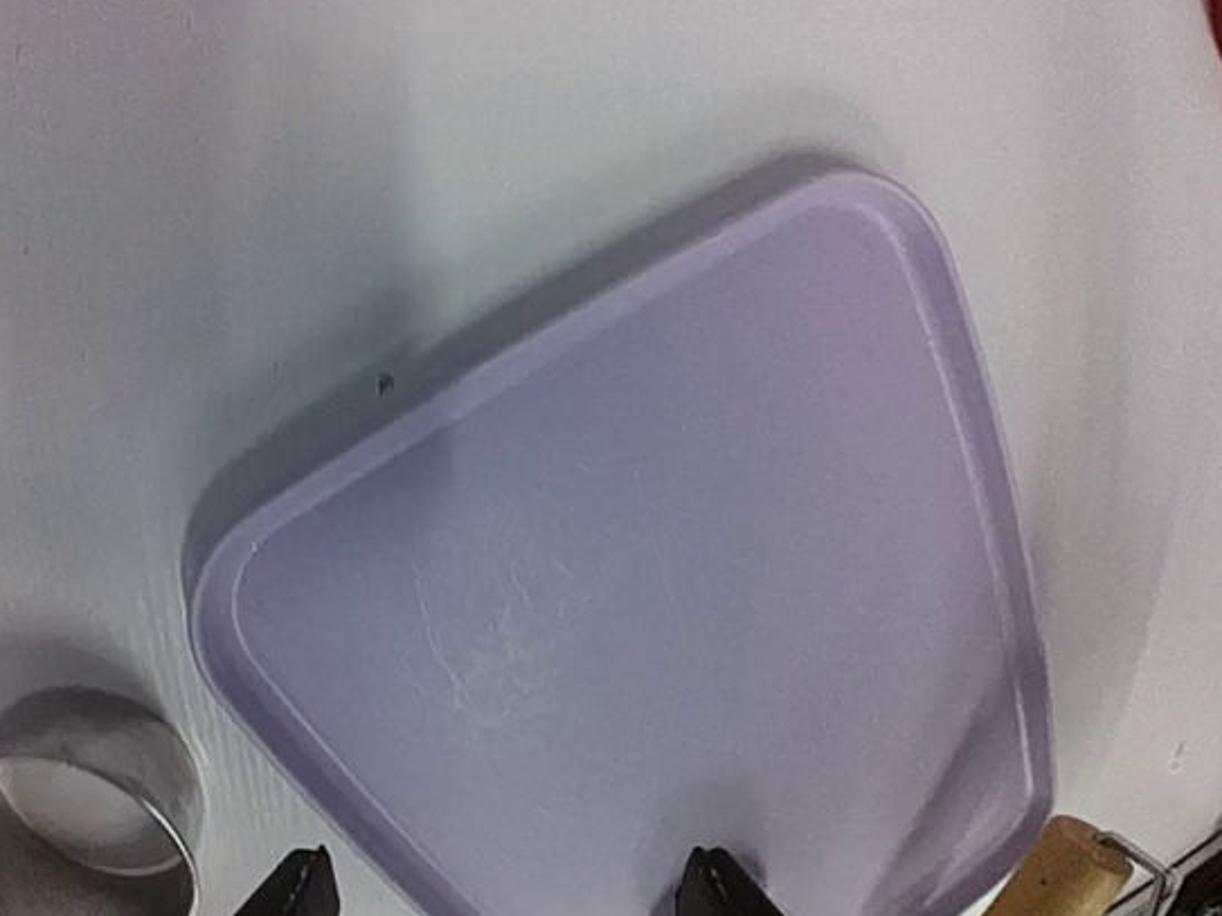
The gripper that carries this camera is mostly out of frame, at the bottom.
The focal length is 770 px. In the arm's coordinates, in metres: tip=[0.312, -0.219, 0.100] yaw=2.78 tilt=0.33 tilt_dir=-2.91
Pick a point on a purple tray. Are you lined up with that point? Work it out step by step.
Purple tray: pixel (719, 530)
Going straight down, the gripper lands at: (411, 600)
Offset right in the image ≈ 0.082 m
Offset up in the image ≈ 0.012 m
Image right, in the arm's axes = (cos(yaw), sin(yaw)) = (cos(2.78), sin(2.78)) = (-0.935, 0.354)
Image up, in the arm's axes = (-sin(yaw), cos(yaw)) = (-0.354, -0.935)
Move = offset right × image right + offset up × image up = 0.082 × (-0.935, 0.354) + 0.012 × (-0.354, -0.935) = (-0.081, 0.018) m
Target = tip + move = (0.312, -0.219) + (-0.081, 0.018) = (0.231, -0.201) m
Distance to move = √((-0.081)² + 0.018²) = 0.083 m
Lined up (within 0.02 m)? 0.083 ≥ 0.02, so no
